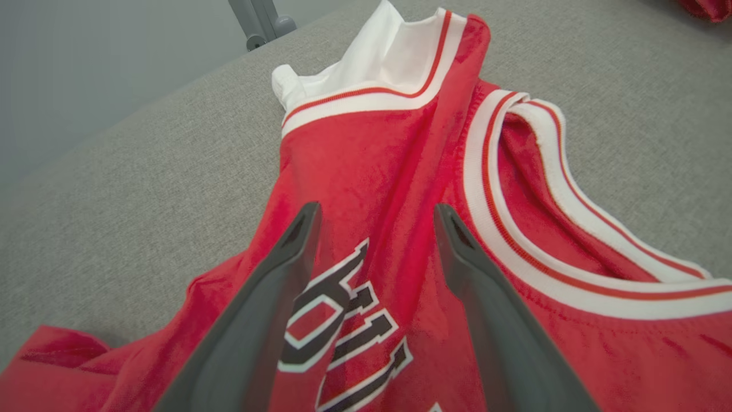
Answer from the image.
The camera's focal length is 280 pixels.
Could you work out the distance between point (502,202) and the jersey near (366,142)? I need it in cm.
7.1 centimetres
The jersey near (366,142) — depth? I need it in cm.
13.8 centimetres
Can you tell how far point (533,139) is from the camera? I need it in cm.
13.8 centimetres
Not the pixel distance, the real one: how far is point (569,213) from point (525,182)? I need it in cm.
2.5 centimetres
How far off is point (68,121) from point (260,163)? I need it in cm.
49.1 centimetres
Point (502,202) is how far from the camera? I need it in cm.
13.3 centimetres
